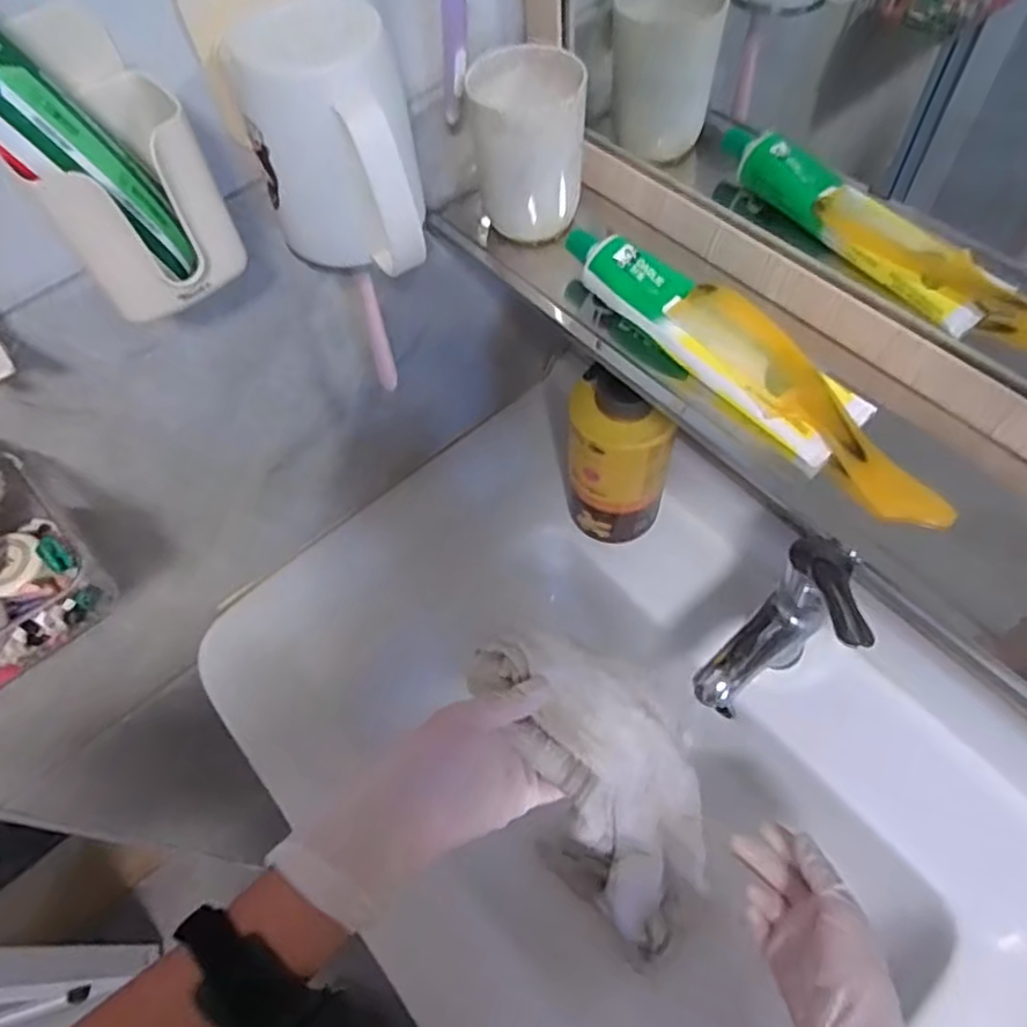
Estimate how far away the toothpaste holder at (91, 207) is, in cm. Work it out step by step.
Edges: (2, 22), (224, 286)
Actual span parallel to the image plane ≈ 16.7 cm
Span in the image = √((224 - 2)² + (286 - 22)²) = 345 px
Focal length ≈ 710 px
Distance from the camera = focal length × actual span / span in the image = 710 × 16.7 / 345 = 34.4 cm
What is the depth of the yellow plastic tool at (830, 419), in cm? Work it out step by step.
Edges: (691, 291), (937, 528)
Actual span parallel to the image plane ≈ 18.8 cm
Span in the image = √((937 - 691)² + (528 - 291)²) = 342 px
Distance from the camera = focal length × actual span / span in the image = 710 × 18.8 / 342 = 39.0 cm
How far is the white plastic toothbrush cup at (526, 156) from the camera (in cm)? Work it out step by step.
Edges: (525, 43), (525, 244)
Actual span parallel to the image plane ≈ 13.5 cm
Span in the image = 244 - 43 = 201 px
Distance from the camera = focal length × actual span / span in the image = 710 × 13.5 / 201 = 47.7 cm
